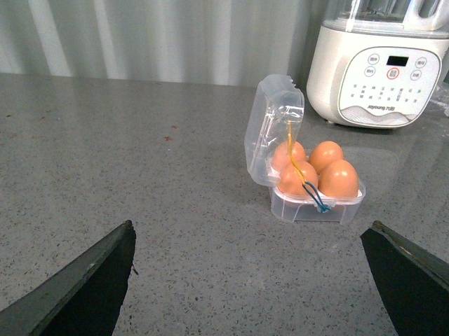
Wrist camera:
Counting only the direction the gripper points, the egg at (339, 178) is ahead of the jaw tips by 0.171 m.
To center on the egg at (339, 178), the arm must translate right.
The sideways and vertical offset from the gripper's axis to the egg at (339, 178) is 0.112 m right and 0.082 m down.
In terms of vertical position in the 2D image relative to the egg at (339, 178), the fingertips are further down.
